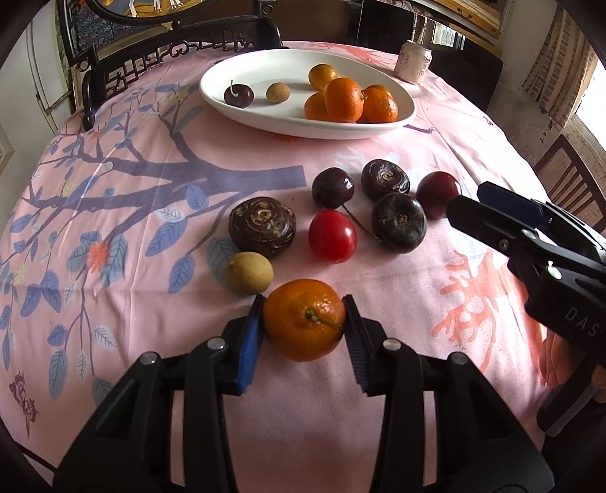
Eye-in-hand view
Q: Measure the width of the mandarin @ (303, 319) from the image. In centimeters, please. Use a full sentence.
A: The width of the mandarin @ (303, 319) is 3.6 cm.
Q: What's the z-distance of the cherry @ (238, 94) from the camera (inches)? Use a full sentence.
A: The camera is separated from the cherry @ (238, 94) by 7.7 in.
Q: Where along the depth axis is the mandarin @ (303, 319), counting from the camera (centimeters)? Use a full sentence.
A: Along the camera's viewing axis, the mandarin @ (303, 319) is 9.2 cm out.
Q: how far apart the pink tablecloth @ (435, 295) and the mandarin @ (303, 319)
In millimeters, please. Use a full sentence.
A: The distance from the pink tablecloth @ (435, 295) to the mandarin @ (303, 319) is 103 mm.
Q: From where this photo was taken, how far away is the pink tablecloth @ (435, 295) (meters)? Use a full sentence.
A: The pink tablecloth @ (435, 295) has a depth from the camera of 0.140 m.
